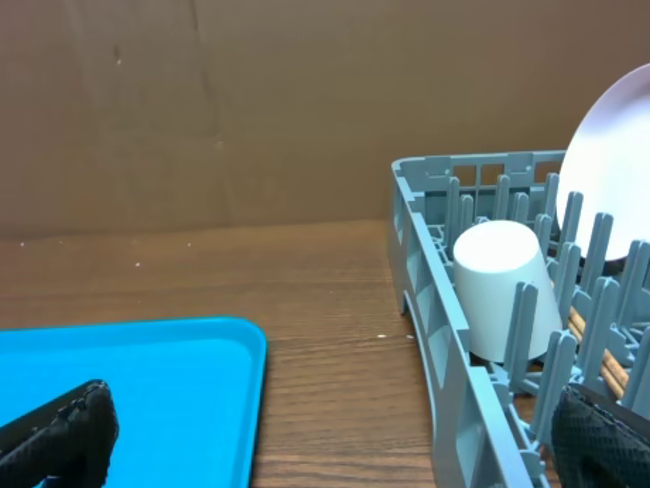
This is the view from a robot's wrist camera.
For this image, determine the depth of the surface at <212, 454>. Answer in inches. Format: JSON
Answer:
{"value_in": 11.9}
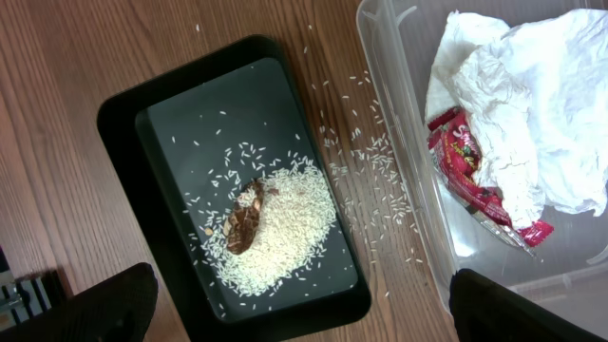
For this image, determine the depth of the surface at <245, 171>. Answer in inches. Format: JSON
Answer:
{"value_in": 12.2}
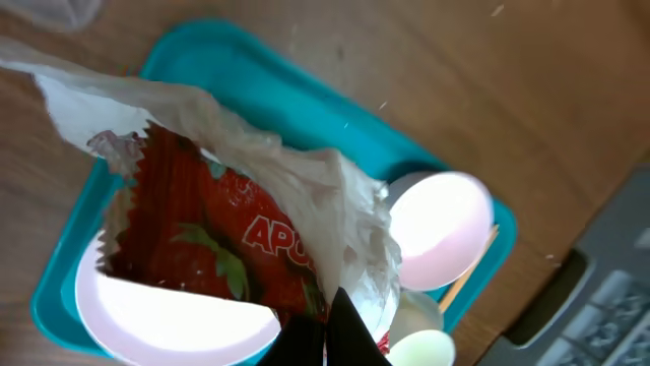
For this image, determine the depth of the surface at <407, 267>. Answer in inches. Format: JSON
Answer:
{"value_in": 12.6}
